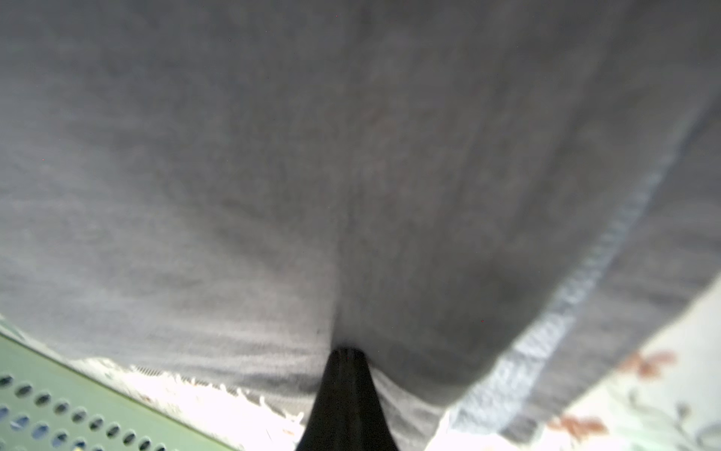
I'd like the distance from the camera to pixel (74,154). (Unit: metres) I'd estimate 0.064m.
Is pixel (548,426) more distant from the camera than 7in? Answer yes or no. No
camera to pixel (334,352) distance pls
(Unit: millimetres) It's 90mm away.
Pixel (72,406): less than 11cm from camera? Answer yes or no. No
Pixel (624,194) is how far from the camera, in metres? Pixel (624,194) sits about 0.049m away.
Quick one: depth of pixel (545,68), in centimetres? It's roughly 4.2cm from the lens.
